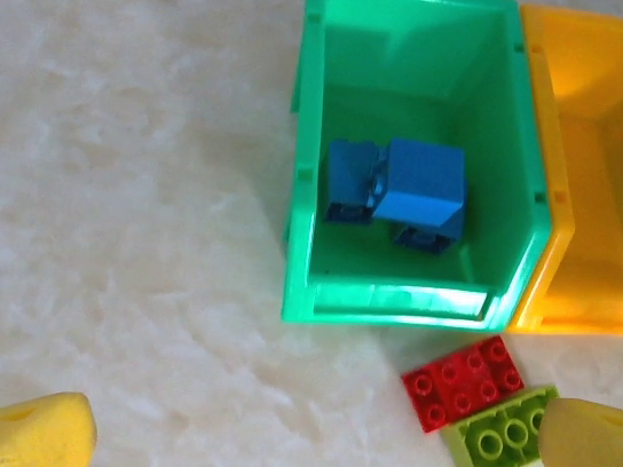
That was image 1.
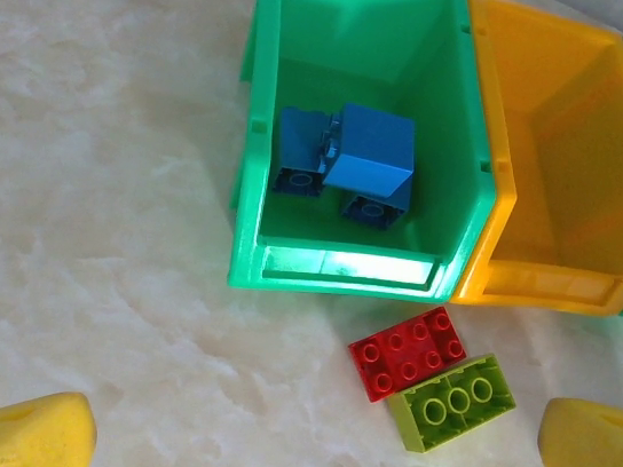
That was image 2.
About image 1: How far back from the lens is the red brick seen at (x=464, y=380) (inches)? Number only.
9.5

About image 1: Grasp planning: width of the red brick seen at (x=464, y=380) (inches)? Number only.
1.3

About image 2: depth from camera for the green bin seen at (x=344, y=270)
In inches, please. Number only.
8.9

